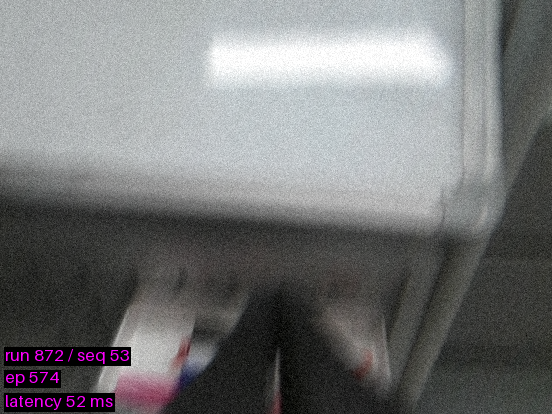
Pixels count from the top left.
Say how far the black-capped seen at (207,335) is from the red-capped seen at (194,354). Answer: Around 0.018 m.
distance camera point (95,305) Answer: Its depth is about 0.364 m.
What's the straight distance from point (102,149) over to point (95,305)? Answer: Straight line: 0.182 m.
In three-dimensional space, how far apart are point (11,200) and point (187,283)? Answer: It's about 0.143 m.
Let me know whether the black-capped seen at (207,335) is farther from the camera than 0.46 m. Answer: No
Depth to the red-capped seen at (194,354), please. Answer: I'd estimate 0.328 m.
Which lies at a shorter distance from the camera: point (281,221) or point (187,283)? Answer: Point (281,221) is nearer.
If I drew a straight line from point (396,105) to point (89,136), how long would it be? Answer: Approximately 0.167 m.
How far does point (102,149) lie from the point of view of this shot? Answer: Approximately 0.232 m.
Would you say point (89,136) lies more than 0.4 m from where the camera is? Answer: No
